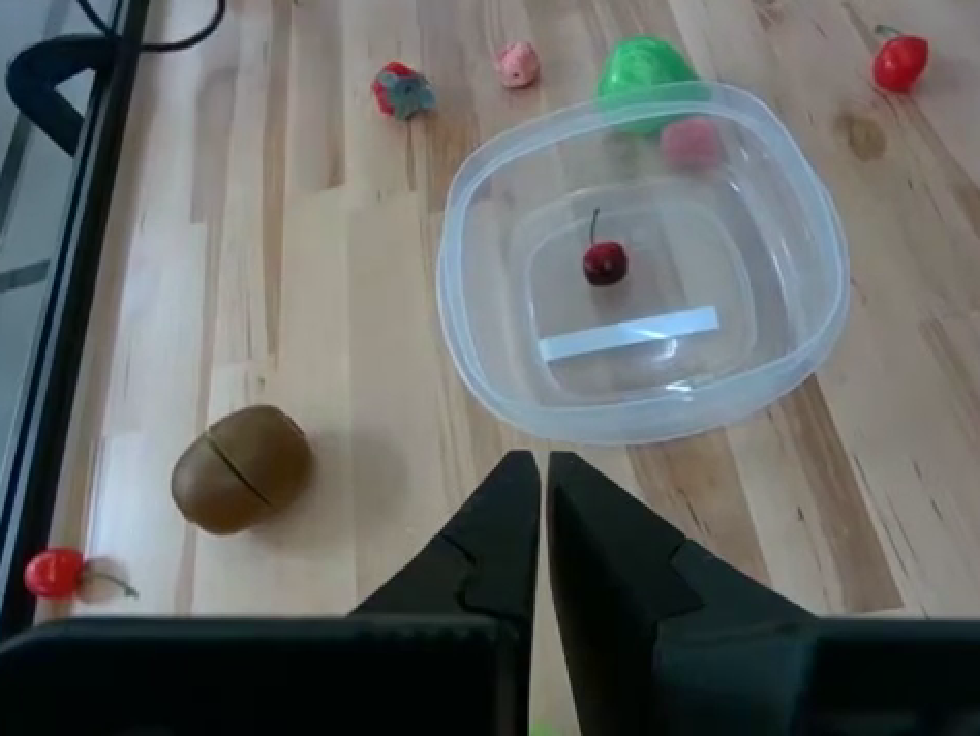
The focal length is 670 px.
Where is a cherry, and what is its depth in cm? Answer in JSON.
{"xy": [602, 259], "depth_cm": 33.7}
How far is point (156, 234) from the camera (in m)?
0.46
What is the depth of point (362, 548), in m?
0.32
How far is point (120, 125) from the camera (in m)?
0.53
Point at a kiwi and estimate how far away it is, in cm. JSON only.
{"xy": [245, 466], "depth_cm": 29.9}
